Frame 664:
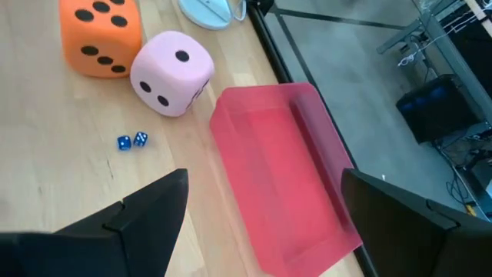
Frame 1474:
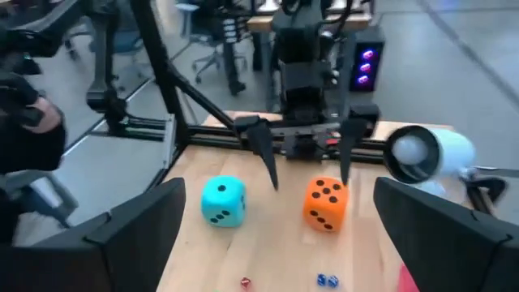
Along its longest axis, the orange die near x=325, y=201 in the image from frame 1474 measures 11.0 cm.
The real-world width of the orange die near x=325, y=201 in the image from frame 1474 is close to 7.6 cm.
